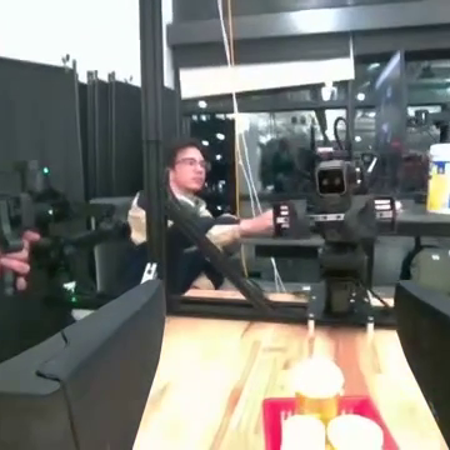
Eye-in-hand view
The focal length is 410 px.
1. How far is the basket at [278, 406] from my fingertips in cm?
35.2 cm.
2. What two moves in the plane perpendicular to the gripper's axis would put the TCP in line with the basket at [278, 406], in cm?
2.2 cm to the right and 26.5 cm down.
